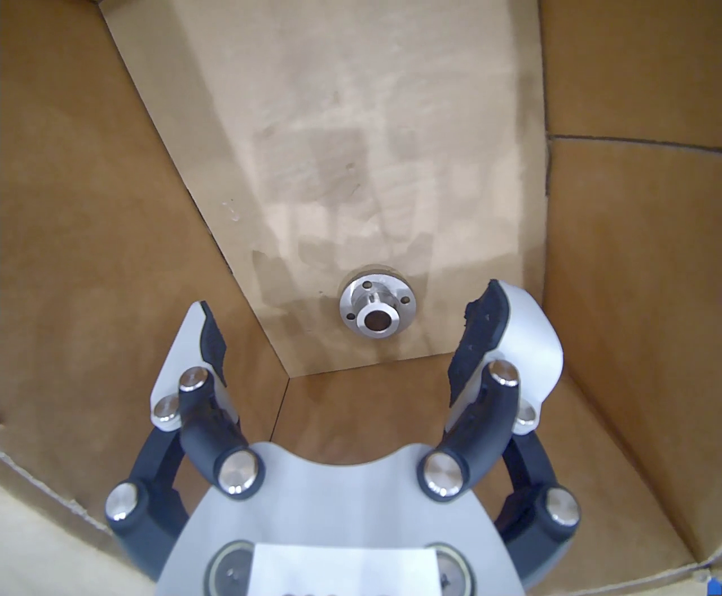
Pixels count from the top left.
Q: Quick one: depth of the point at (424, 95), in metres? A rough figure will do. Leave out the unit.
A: 0.14
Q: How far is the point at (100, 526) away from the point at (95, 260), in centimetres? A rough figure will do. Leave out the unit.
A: 11
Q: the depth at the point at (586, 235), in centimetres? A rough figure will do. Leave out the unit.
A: 13
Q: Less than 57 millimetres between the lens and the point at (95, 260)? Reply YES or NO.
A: NO.
